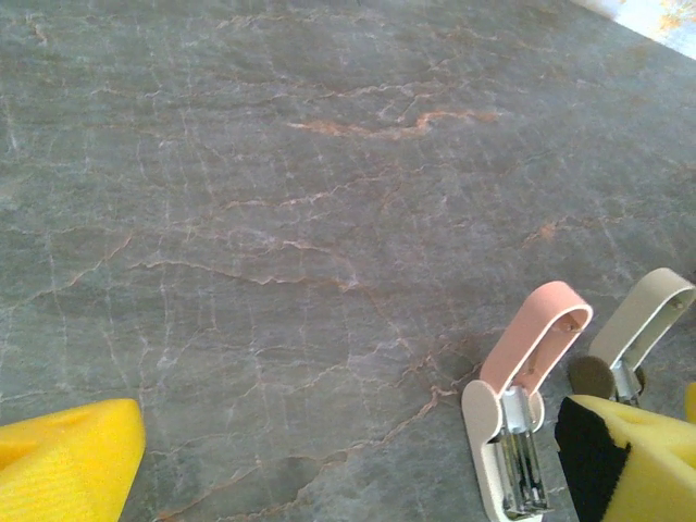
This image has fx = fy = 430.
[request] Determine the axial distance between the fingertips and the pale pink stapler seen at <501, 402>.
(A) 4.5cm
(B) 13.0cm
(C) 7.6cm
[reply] C
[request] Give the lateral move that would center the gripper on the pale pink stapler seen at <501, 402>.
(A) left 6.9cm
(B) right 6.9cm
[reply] B
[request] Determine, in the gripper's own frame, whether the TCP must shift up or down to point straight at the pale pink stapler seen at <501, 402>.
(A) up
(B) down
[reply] B
